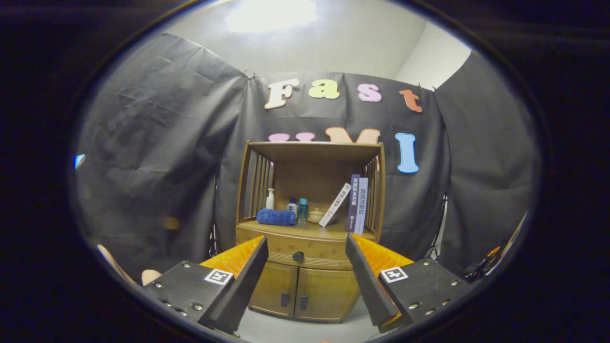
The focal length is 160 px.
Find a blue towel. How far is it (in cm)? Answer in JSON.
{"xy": [274, 217], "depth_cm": 62.8}
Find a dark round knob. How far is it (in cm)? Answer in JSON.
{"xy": [299, 255], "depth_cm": 45.6}
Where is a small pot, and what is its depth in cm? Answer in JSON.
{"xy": [316, 215], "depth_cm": 75.0}
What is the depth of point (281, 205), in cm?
89.4
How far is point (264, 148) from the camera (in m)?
0.670
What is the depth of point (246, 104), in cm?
103.9
